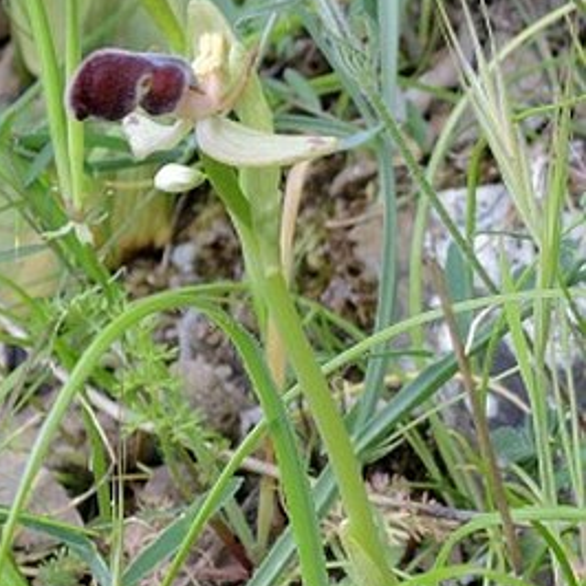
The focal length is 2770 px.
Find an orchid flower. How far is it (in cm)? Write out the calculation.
Position in the image: (186, 100)
Edge pixels: (80, 67), (338, 144)
Apparent size = √((338 − 80)² + (144 − 67)²) = 269 px
True size ≈ 4.0 cm
Distance from the camera = focal length × true size ÷ apparent size = 2770 × 4.0 ÷ 269 = 41.2 cm
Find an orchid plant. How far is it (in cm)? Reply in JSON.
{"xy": [234, 161], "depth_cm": 40.9}
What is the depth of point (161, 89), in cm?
40.4
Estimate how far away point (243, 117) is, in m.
0.423
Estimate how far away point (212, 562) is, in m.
0.583
